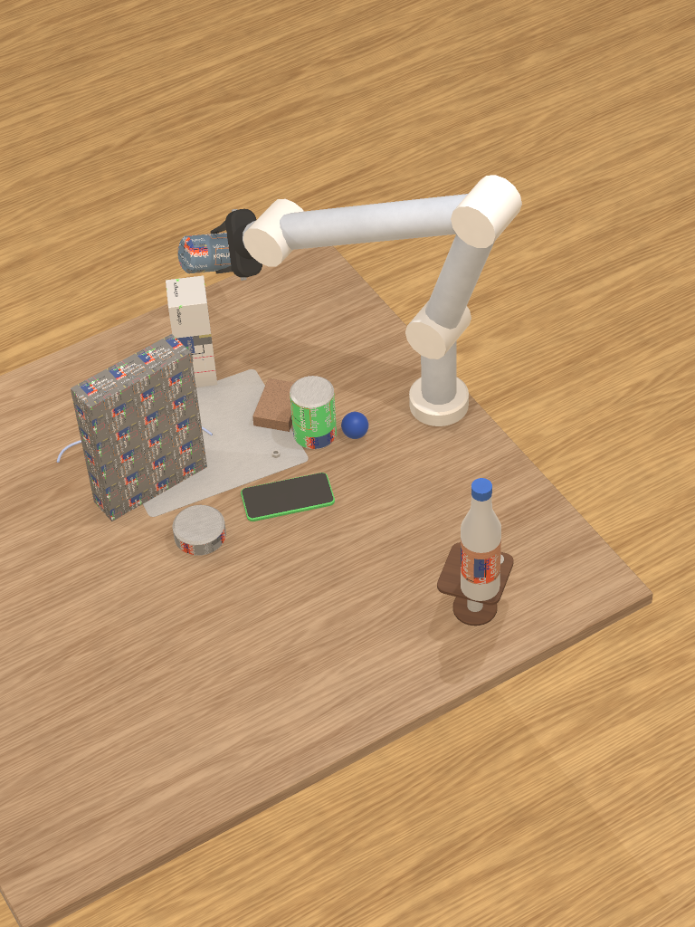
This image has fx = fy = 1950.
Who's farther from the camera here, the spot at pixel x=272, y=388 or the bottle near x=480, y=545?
spot at pixel x=272, y=388
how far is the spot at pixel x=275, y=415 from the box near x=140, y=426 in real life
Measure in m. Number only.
0.30
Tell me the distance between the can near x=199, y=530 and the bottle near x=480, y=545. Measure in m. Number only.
0.52
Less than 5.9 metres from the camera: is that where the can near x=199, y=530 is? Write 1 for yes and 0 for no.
1
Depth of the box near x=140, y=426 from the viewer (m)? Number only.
3.13
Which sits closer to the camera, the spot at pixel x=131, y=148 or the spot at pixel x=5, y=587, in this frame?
spot at pixel x=5, y=587
